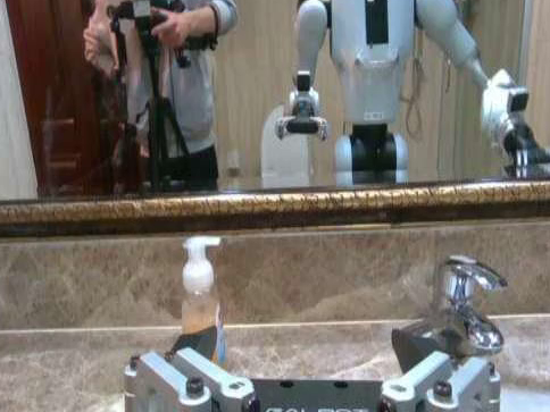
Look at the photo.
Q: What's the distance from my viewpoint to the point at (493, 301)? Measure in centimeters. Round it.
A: 56 centimeters.
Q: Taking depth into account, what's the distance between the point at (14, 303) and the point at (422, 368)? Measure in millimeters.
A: 693 millimeters.
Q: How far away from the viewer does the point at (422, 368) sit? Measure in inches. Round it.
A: 5 inches.
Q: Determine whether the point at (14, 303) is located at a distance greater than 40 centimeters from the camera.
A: Yep.
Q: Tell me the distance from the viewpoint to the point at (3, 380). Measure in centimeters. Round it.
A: 52 centimeters.
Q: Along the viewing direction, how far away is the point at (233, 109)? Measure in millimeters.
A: 2746 millimeters.
